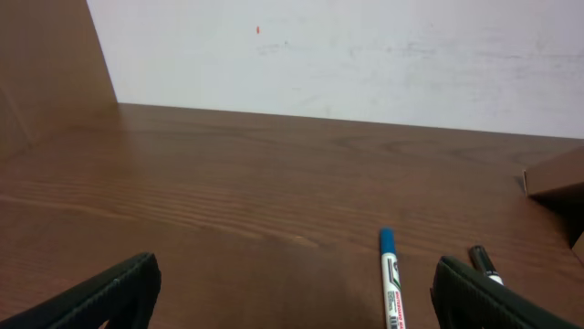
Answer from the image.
Centering the tool tip on the blue-capped white marker seen at (392, 287) calls for a sideways translation of 3.5 in to the right.
The axial distance from the jaws to the blue-capped white marker seen at (392, 287) is 4.6 in.
From the fingertips, the distance to the black marker seen at (477, 252) comes to 11.3 in.
To point right at the blue-capped white marker seen at (392, 287), the image-frame shift for the gripper is down.
